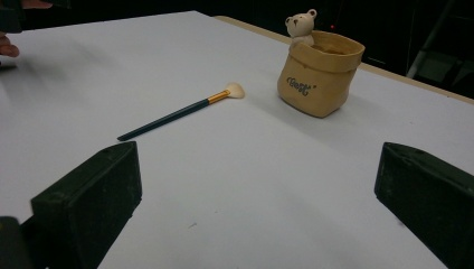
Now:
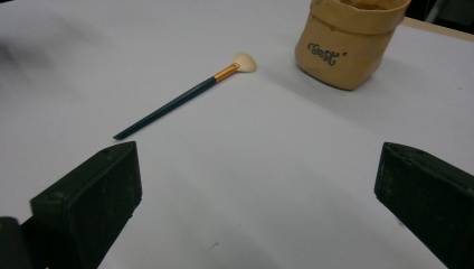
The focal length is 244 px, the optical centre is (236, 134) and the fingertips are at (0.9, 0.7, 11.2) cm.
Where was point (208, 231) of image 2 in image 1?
[189, 214]
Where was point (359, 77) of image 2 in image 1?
[328, 107]
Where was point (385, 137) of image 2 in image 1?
[347, 155]
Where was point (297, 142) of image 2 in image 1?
[273, 154]
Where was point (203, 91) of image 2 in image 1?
[197, 109]
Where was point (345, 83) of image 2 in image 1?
[317, 111]
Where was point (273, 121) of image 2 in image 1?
[254, 136]
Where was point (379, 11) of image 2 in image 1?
[338, 55]
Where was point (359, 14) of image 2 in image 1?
[324, 56]
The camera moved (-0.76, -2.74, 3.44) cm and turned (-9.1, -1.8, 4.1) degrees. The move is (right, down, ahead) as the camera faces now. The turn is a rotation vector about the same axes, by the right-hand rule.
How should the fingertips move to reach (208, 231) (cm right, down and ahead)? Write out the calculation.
Same point in image 1: (189, 214)
Lens distortion: small
With the camera's turn undone = (189, 214) rotated by (9.1, 1.8, -4.1) degrees = (203, 175)
Shift in y = 175 - 231 = -56 px
Pixels from centre = 175 - 134 = 41 px
Depth = (focal length × move down - pixels from centre × move ahead) / shift = (244 × (-2.74) - 41 × 3.44) / (-56) = (-668.56 - 141.04) / (-56) = -809.6 / (-56) = 14.5 cm
Right of the camera = (x - centre x) × depth / focal length = (208 - 236) × 14.5 / 244 = -1.7 cm
Down from the camera = (y - centre y) × depth / focal length = (231 - 134) × 14.5 / 244 = 5.8 cm
From the fingertips = (right, down, depth) - fingertips = (-1.7, 5.8, 14.5) - (0.9, 0.7, 11.2) = (-2.6, 5.1, 3.3) cm
Between the fingers? no
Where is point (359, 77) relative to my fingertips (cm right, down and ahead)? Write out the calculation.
Same point in image 1: (328, 107)
Lens distortion: small
With the camera's turn undone = (328, 107) rotated by (9.1, 1.8, -4.1) degrees = (336, 59)
Shift in x = 336 - 359 = -23 px
Pixels from centre = 336 - 236 = 100 px
Depth = (focal length × move right - pixels from centre × move ahead) / shift = (244 × (-0.76) - 100 × 3.44) / (-23) = (-185.44 - 344) / (-23) = -529.44 / (-23) = 23.0 cm
Right of the camera = (x - centre x) × depth / focal length = (359 - 236) × 23.0 / 244 = 11.6 cm
Down from the camera = (y - centre y) × depth / focal length = (77 - 134) × 23.0 / 244 = -5.4 cm
From the fingertips = (right, down, depth) - fingertips = (11.6, -5.4, 23.0) - (0.9, 0.7, 11.2) = (10.7, -6.1, 11.8) cm
Between the fingers? no
